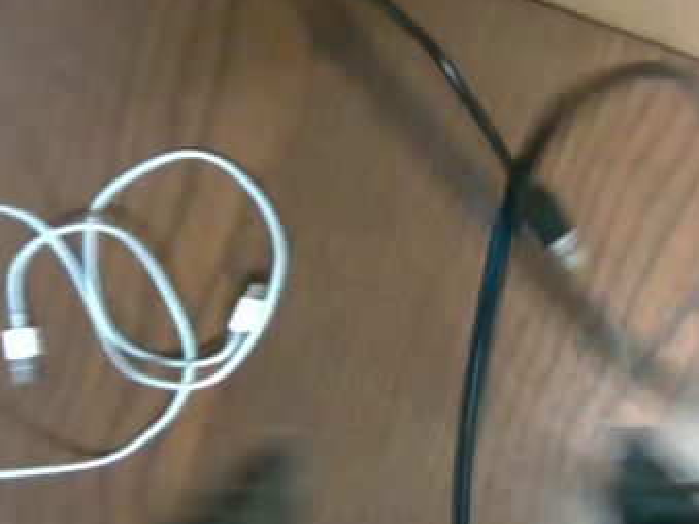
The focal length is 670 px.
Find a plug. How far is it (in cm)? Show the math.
Location: (21, 339)
Edges: (22, 326), (22, 382)
Span in the image = 382 - 326 = 56 px
True span ~ 2.8 cm
Distance from the camera = focal length * true span / span in the image = 670 * 2.8 / 56 = 33.5 cm
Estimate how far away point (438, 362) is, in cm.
28.9
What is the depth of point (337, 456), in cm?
30.0
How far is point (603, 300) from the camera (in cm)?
27.5
